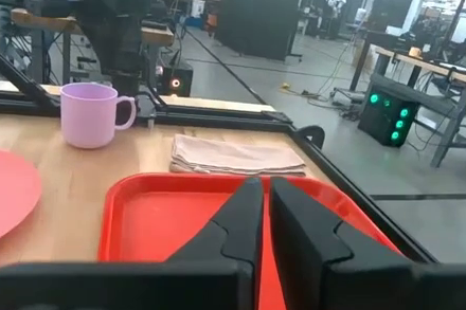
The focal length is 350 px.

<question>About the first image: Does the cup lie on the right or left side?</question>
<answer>left</answer>
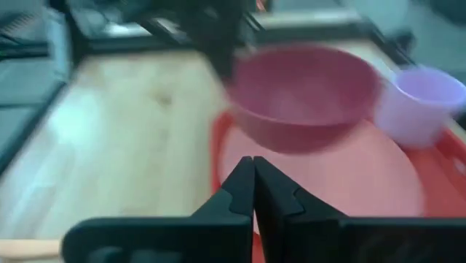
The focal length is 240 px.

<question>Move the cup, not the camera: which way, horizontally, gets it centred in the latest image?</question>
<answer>left</answer>
